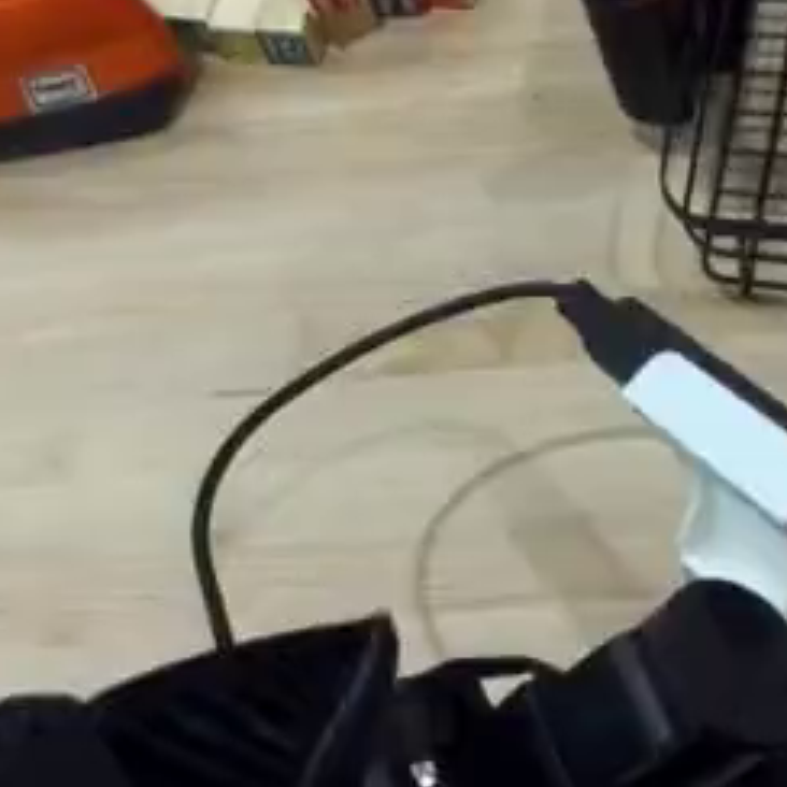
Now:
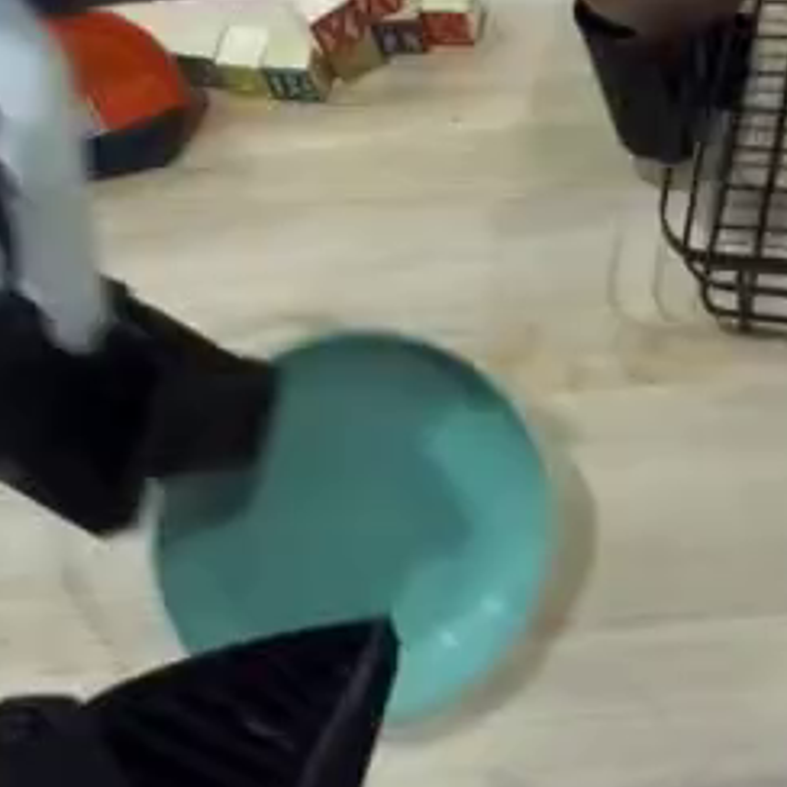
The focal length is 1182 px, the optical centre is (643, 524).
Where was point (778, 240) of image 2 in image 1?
[780, 206]
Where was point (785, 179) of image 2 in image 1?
[786, 143]
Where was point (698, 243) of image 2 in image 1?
[699, 209]
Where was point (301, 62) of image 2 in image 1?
[295, 25]
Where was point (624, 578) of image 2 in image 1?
[624, 548]
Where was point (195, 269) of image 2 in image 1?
[191, 238]
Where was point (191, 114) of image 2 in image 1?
[185, 80]
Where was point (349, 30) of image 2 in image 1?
out of view
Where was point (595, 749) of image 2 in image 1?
hidden
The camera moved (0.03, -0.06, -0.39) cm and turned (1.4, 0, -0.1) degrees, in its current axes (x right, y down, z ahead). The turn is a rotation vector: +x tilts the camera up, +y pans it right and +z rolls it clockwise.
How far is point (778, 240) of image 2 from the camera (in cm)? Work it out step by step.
Same point in image 1: (780, 206)
Lens distortion: small
Without the rotation = (780, 206) rotated by (-1.4, 0, 0.1) degrees = (780, 237)
Parallax in y = 237 - 240 = -3 px, too small to triangulate
Estimated depth ≈ 67.2 cm
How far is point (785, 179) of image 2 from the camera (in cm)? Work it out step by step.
Same point in image 1: (786, 143)
Lens distortion: small
Without the rotation = (786, 143) rotated by (-1.4, 0, 0.1) degrees = (786, 175)
Parallax in y = 175 - 179 = -4 px, too small to triangulate
Estimated depth ≈ 68.6 cm
